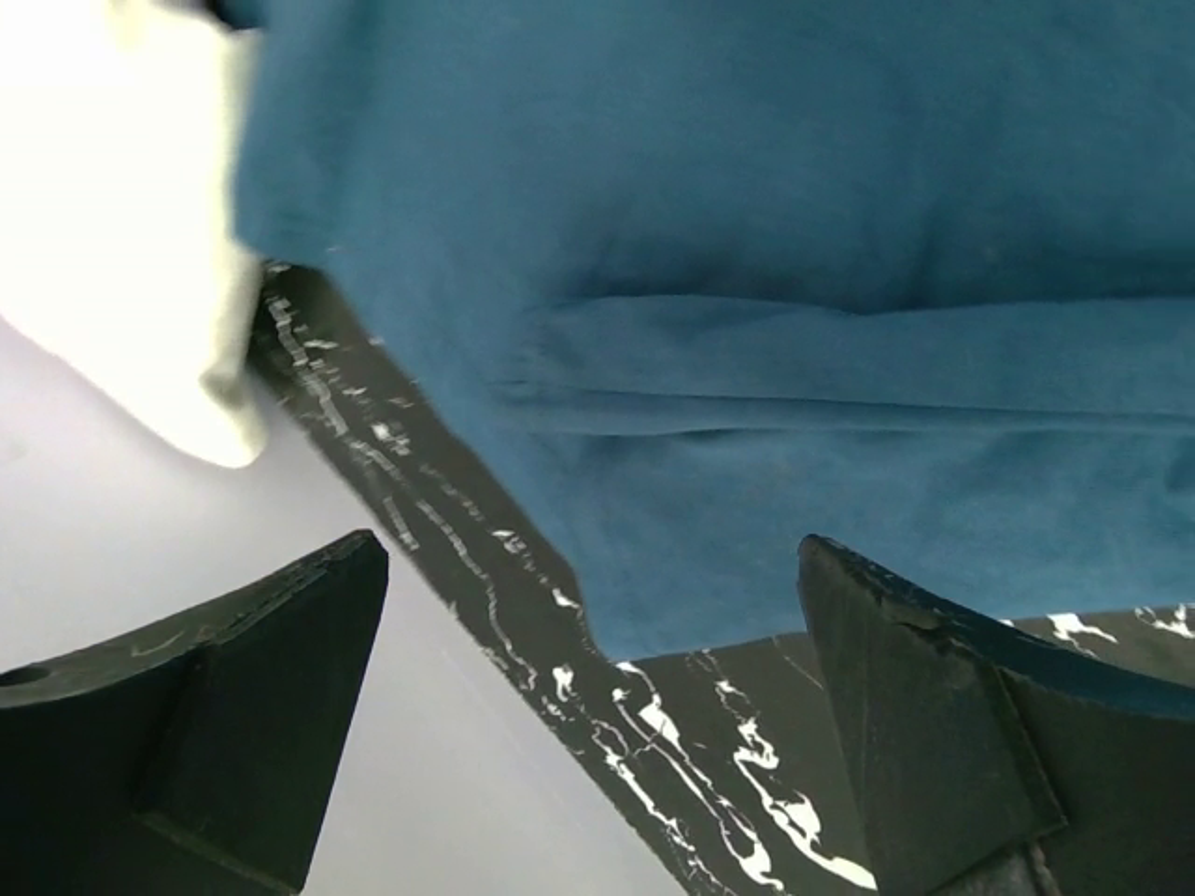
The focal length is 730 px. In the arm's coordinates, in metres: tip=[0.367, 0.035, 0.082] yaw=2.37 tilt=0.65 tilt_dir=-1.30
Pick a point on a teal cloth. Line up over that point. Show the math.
Teal cloth: at (753, 275)
Spot straight below the gripper: (712, 436)
Gap right in the picture ≈ -0.001 m
Gap up in the picture ≈ 0.038 m
Picture right, in the arm's axes = (cos(yaw), sin(yaw)) = (cos(2.37), sin(2.37)) = (-0.717, 0.697)
Picture up, in the arm's axes = (-sin(yaw), cos(yaw)) = (-0.697, -0.717)
Move = gap right × picture right + gap up × picture up = -0.001 × (-0.717, 0.697) + 0.038 × (-0.697, -0.717) = (-0.026, -0.028) m
New position = tip + move = (0.367, 0.035) + (-0.026, -0.028) = (0.341, 0.007) m
Distance to move = √((-0.026)² + (-0.028)²) = 0.038 m
Lined up already (within 0.02 m)? 0.038 ≥ 0.02, so no
